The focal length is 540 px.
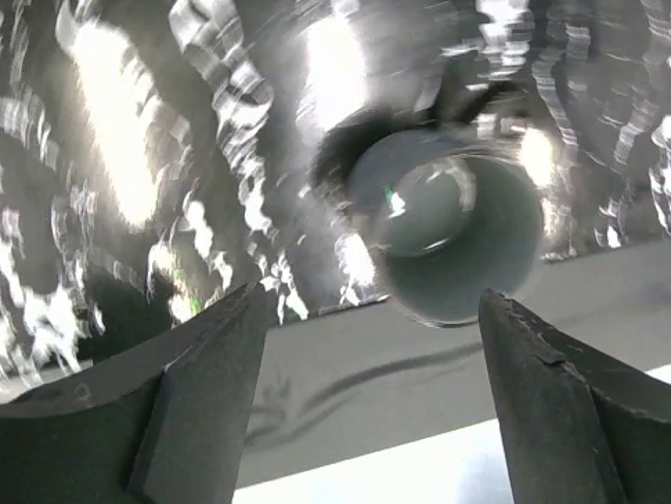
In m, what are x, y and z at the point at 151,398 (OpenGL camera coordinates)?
(-0.026, -0.021, -0.079)

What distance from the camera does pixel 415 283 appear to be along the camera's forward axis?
0.993 feet

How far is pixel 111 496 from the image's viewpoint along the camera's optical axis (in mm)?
69

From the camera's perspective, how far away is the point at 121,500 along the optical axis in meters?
0.071

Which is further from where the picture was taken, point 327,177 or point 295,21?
point 327,177

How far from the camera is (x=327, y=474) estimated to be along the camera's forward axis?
39.7cm

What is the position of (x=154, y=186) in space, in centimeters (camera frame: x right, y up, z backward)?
(-9.9, 3.6, -30.3)

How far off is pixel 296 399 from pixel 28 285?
174 millimetres

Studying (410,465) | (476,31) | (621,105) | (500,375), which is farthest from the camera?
(410,465)

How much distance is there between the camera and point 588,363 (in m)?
0.089

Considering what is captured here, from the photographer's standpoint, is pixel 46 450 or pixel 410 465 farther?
pixel 410 465

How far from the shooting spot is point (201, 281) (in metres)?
0.328

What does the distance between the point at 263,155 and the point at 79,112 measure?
9.5 centimetres

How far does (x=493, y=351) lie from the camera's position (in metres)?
0.138

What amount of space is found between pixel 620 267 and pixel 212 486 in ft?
1.175

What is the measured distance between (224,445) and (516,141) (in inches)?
10.92

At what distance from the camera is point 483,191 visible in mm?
312

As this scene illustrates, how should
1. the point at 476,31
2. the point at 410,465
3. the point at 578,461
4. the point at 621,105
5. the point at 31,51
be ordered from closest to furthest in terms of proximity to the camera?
1. the point at 578,461
2. the point at 31,51
3. the point at 476,31
4. the point at 621,105
5. the point at 410,465

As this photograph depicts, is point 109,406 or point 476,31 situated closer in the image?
point 109,406

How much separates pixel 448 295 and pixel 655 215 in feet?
0.635

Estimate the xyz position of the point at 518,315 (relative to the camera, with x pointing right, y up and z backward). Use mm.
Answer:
(40, -14, -117)

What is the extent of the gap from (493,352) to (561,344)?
0.133 feet

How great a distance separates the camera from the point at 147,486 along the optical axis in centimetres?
7.8
